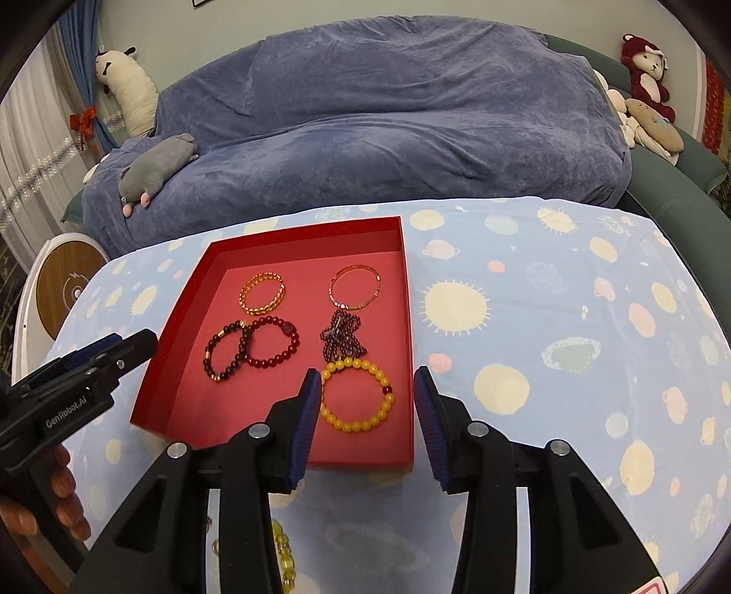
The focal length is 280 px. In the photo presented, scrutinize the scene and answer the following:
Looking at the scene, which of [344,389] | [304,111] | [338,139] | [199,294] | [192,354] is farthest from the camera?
[304,111]

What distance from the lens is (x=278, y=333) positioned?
0.273 metres

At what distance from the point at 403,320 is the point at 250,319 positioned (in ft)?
0.536

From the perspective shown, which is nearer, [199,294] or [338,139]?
[199,294]

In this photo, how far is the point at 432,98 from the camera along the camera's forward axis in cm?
85.7

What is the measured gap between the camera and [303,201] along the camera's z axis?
788 millimetres

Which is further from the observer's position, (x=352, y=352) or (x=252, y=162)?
(x=252, y=162)

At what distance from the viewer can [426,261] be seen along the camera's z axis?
30.9cm

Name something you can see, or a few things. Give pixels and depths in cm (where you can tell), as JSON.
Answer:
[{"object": "red bead bracelet", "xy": [272, 343]}, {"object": "yellow-green bead bracelet", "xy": [283, 558]}, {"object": "dark beaded knot", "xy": [343, 341], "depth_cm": 24.6}, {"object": "thin rose bangle", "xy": [355, 288]}, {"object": "red tray", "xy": [183, 320], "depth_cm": 26.4}, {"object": "yellow bead bracelet", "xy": [357, 395]}]

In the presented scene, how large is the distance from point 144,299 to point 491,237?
518 millimetres

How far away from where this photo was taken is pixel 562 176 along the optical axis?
26.50 inches

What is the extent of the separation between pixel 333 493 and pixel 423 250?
10.45 inches

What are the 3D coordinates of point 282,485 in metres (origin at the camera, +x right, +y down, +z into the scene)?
(-0.022, 0.047, 0.062)

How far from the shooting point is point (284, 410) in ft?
0.289

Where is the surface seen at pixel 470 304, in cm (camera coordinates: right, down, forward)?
(10.0, -0.3, 26.3)

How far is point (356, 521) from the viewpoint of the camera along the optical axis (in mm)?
157

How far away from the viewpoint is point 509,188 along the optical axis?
72.1 centimetres

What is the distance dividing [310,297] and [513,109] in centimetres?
106.9
